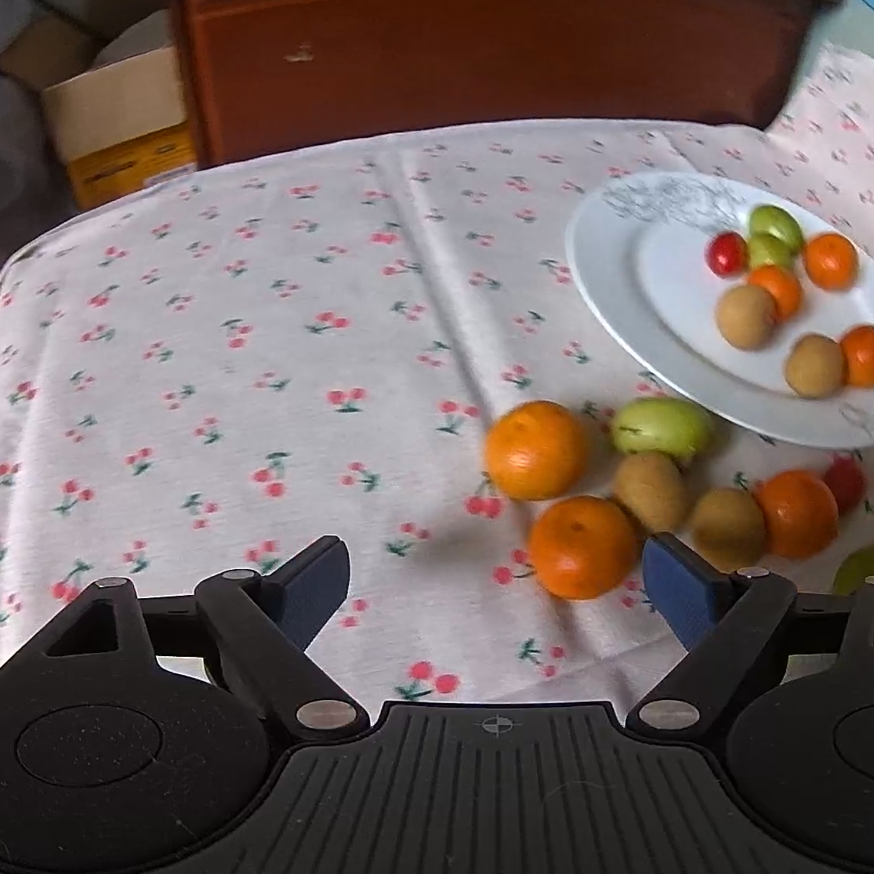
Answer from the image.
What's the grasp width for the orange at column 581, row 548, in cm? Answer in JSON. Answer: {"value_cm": 3.5}
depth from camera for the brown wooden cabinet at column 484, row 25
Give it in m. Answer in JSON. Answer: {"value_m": 0.303}
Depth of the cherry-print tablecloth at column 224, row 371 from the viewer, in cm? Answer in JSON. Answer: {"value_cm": 22.5}
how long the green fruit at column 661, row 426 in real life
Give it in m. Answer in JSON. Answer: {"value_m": 0.038}
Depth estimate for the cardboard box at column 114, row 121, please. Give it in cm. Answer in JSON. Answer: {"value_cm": 35.4}
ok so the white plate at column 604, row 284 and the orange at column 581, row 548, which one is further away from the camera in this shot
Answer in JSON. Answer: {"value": "white plate"}
